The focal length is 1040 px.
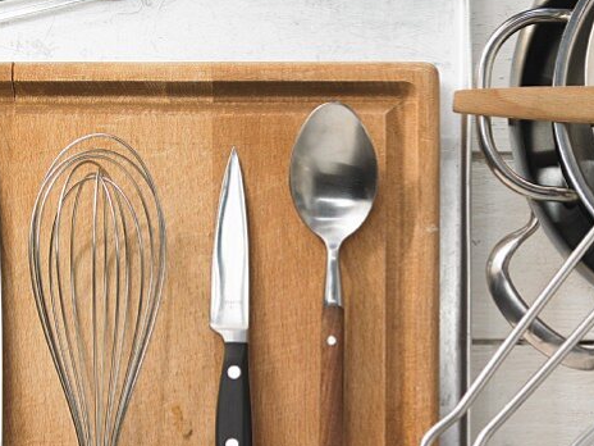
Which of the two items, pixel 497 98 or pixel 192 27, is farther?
pixel 192 27

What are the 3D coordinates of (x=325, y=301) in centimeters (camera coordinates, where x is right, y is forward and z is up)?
(1, 52, -4)

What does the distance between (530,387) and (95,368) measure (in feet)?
0.73

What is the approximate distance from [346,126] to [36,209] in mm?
166

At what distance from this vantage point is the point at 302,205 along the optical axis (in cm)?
53

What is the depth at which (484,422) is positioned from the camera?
53 cm

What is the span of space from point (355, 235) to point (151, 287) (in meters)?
0.11

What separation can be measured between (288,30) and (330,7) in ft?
0.08

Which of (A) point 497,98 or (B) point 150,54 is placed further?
(B) point 150,54

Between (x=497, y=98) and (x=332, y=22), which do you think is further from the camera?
(x=332, y=22)

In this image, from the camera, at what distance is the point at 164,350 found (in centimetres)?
54

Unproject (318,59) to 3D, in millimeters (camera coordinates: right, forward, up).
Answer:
(12, 562, 85)

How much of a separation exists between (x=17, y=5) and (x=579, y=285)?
0.33m

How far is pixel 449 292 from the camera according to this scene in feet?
1.76

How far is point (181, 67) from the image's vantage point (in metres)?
0.56

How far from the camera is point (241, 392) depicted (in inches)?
20.4

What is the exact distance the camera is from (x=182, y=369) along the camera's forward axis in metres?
0.54

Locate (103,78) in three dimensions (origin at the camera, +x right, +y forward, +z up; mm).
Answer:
(-99, 562, 73)

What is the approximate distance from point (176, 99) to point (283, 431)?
18 centimetres

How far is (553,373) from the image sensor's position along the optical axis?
0.53 m

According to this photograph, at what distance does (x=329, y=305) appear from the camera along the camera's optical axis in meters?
0.52
